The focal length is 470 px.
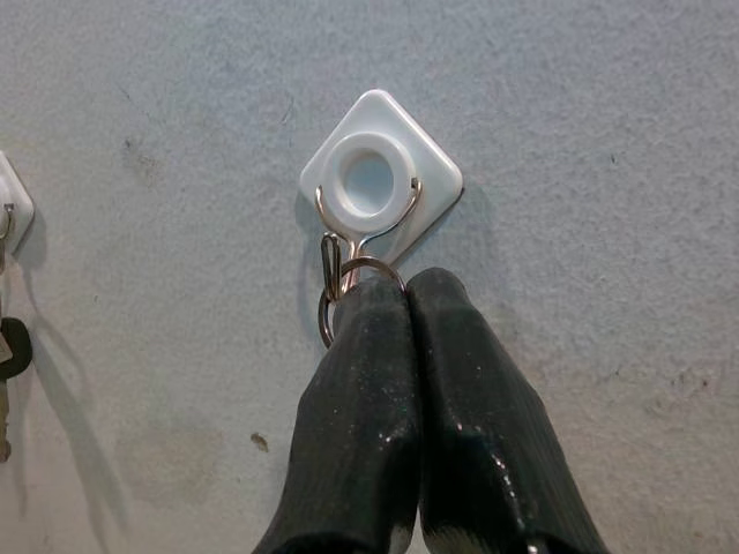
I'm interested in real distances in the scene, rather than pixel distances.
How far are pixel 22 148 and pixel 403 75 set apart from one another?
22.1 cm

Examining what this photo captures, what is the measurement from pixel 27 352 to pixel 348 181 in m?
0.240

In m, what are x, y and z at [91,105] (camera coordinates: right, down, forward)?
(-0.126, -0.078, 0.214)

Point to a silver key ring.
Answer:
(323,319)

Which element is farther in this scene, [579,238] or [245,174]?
[245,174]

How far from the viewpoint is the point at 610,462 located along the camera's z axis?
12.9 cm

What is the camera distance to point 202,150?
18.4cm

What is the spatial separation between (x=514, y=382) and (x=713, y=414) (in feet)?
0.269

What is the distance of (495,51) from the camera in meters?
0.125

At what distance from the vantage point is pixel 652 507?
126mm

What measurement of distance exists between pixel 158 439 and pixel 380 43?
0.209 m

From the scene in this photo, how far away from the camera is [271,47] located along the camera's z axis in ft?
0.525

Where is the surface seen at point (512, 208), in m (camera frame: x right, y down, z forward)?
(0.041, -0.018, 0.130)

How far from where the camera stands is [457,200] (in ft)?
0.451

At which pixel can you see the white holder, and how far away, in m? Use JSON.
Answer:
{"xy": [379, 174], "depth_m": 0.143}

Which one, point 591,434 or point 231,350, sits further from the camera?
point 231,350

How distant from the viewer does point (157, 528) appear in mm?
248

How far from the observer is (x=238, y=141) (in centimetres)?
17.4

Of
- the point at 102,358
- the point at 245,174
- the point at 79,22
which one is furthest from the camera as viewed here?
the point at 102,358
